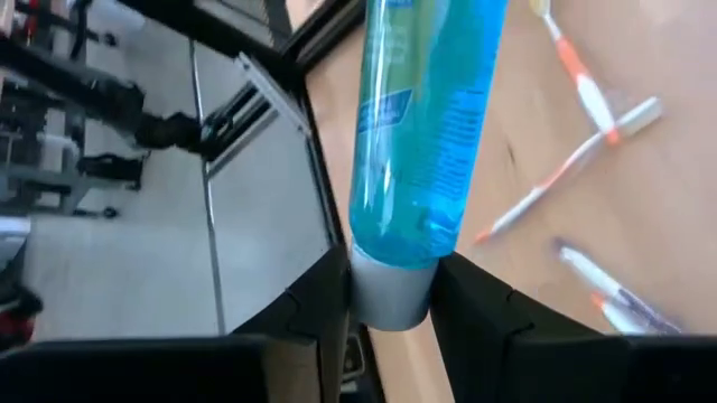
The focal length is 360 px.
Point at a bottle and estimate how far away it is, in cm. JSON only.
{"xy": [431, 37], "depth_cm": 7.2}
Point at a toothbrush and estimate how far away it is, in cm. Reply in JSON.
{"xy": [643, 115], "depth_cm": 28.3}
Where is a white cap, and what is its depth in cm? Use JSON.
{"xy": [389, 287], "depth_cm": 8.6}
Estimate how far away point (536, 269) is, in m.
0.326
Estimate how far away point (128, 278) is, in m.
3.085
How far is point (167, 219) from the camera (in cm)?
276.3
